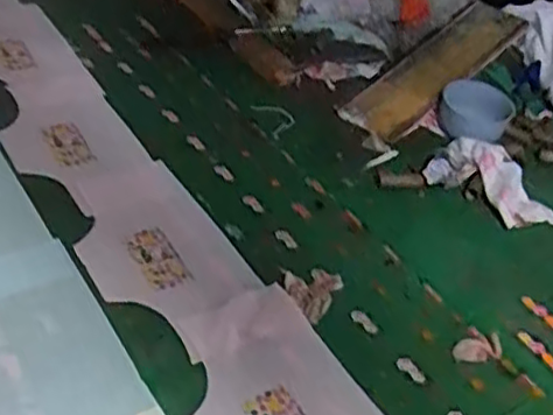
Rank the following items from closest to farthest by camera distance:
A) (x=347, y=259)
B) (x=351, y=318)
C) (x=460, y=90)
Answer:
(x=351, y=318), (x=347, y=259), (x=460, y=90)

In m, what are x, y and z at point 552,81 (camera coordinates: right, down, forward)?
(0.454, -0.208, 1.222)

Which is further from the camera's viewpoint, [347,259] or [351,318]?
[347,259]

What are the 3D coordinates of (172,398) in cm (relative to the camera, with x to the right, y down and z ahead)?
(-9.9, 18.2, 70.0)

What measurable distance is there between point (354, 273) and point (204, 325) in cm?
20.6

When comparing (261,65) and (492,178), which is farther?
(261,65)

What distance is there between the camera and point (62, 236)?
0.864 metres

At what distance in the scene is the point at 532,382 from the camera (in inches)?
30.75

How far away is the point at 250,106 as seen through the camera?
1.144 meters

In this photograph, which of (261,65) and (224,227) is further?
(261,65)

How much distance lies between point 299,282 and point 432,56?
0.536 metres

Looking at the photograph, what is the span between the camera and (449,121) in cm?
112.3

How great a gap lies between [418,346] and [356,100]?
470 millimetres

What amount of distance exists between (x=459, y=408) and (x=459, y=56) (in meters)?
0.665

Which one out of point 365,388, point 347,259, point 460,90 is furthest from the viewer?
point 460,90

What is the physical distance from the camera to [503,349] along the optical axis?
80.9 centimetres

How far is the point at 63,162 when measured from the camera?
0.973m

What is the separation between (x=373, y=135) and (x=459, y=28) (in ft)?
0.982

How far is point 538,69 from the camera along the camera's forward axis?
1.251 meters

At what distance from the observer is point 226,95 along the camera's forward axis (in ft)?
3.815

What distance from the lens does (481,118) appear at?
3.720 ft

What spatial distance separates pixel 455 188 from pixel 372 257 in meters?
0.182

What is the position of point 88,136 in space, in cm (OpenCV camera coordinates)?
(-27.7, -10.4, 108.3)
